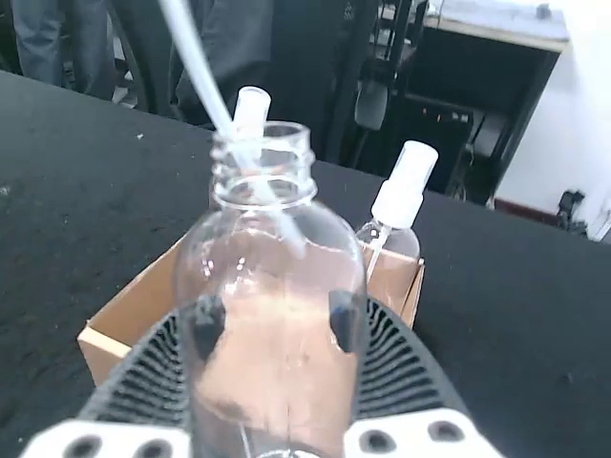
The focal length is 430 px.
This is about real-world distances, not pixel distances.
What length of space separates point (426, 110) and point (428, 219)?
0.90 meters

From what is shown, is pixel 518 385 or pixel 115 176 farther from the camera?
pixel 115 176

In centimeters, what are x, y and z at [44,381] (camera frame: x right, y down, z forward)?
(-14.3, 8.7, 24.2)

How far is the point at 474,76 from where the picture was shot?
1.20 metres

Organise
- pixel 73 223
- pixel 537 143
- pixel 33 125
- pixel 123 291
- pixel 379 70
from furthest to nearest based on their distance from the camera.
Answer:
1. pixel 537 143
2. pixel 379 70
3. pixel 33 125
4. pixel 73 223
5. pixel 123 291

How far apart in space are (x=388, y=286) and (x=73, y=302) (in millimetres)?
202

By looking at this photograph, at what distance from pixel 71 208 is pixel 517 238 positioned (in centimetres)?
37.8

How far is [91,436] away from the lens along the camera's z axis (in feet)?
0.24

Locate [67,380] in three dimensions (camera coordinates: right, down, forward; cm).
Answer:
(-13.1, 8.7, 24.4)

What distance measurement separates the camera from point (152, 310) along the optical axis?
257 millimetres

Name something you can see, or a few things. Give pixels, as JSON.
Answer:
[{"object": "uncapped clear round bottle", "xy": [263, 239]}]

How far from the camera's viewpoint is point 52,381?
0.24 m

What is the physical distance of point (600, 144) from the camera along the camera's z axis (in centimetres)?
122.6

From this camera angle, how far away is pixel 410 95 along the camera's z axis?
4.153 ft

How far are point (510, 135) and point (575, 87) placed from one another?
0.833 feet

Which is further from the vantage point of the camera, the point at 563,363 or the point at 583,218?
the point at 583,218

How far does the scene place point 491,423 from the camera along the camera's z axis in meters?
0.25

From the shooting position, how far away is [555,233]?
39.1 centimetres
